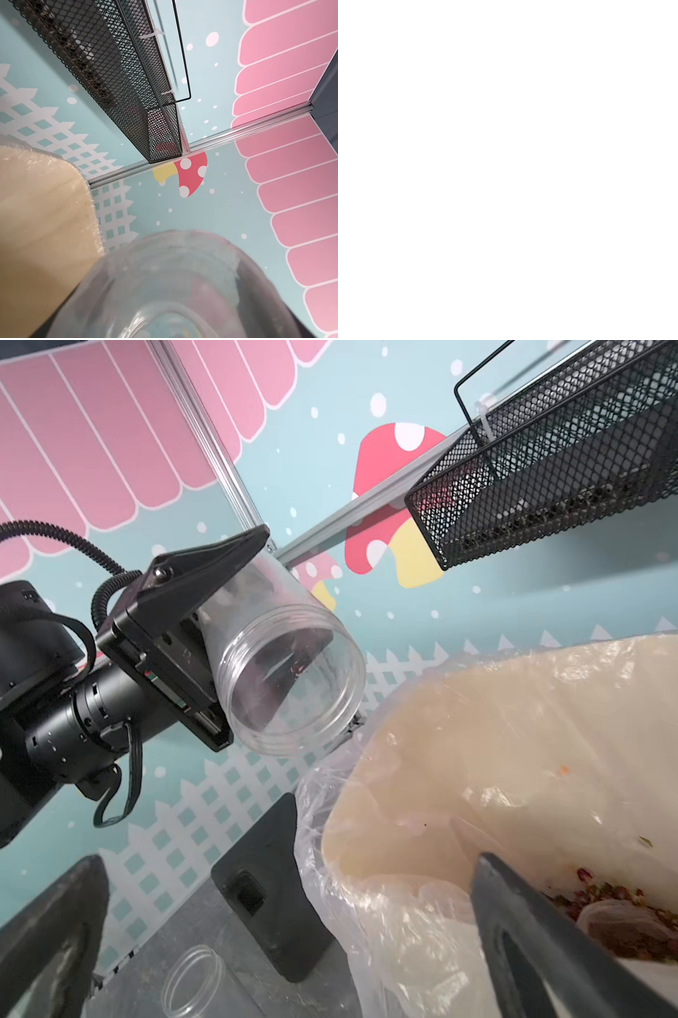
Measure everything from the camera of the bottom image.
lateral correction for the dried flower tea at pixel (637,925)	right
fingers to the dried flower tea at pixel (637,925) forward along the gripper's axis	0.13 metres
Image-frame vertical shift to point the fingers at the dried flower tea at pixel (637,925)	down
